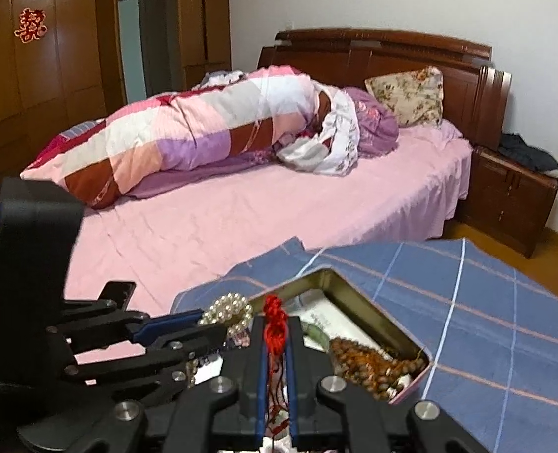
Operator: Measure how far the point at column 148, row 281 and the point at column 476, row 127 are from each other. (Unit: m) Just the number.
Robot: 1.737
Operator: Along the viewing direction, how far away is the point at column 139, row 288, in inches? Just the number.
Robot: 21.2
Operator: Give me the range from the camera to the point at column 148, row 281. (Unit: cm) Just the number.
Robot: 55.3
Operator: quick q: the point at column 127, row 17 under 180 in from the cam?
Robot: yes
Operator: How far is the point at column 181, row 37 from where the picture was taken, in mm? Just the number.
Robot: 2339
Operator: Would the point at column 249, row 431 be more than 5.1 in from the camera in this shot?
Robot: no
